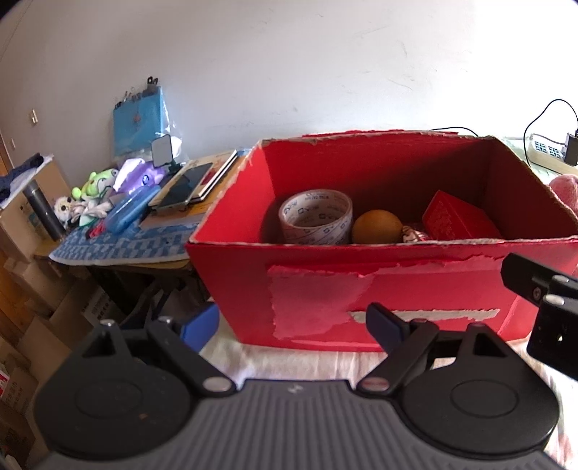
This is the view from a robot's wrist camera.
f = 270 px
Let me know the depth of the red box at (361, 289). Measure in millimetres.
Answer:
161 millimetres
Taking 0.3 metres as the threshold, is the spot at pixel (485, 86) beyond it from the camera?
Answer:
Yep
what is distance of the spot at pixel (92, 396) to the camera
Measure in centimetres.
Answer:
4.2 centimetres
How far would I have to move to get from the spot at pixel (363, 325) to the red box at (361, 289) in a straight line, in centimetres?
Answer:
4.2 centimetres
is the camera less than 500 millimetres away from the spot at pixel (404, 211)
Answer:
Yep
